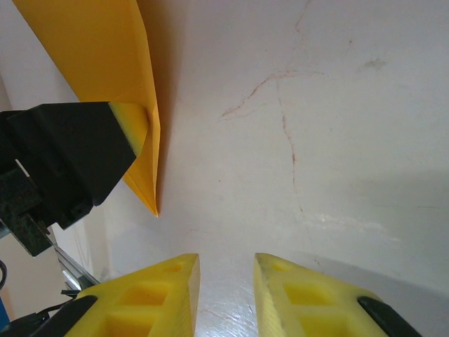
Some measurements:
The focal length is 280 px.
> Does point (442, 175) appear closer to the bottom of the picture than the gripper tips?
No.
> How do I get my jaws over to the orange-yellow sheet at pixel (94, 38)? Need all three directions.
Estimate: 9.0cm left, 6.7cm up and 13.5cm forward.
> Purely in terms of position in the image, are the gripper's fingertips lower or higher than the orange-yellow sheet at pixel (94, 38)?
The gripper's fingertips are lower in the image.
